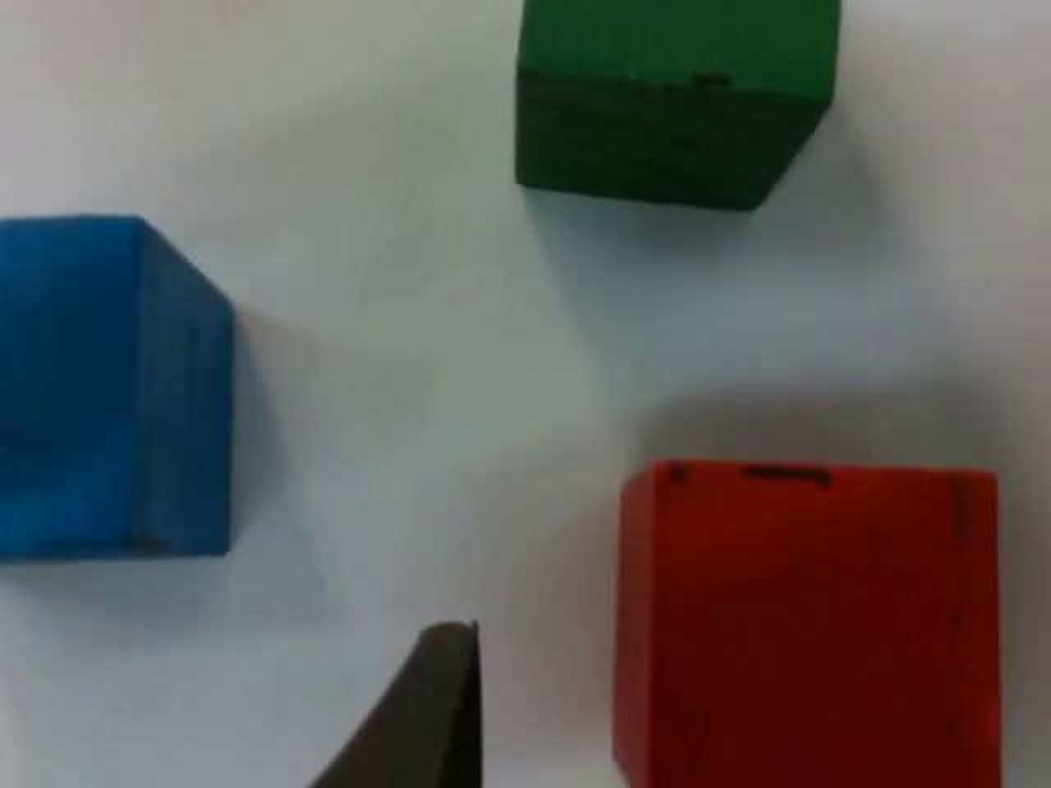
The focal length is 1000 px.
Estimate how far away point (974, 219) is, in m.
0.195
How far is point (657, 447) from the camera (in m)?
0.189
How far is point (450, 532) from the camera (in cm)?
18.6
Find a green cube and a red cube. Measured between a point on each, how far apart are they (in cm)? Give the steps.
Green cube: pixel (674, 94), depth ≈ 15.3 cm
Red cube: pixel (808, 623), depth ≈ 13.6 cm
Offset in the image plane ≈ 7.9 cm
Depth offset = 15.3 − 13.6 = 1.7 cm
Distance = √(offset in the image plane² + depth offset²) = √(7.9² + 1.7²) = 8.1 cm
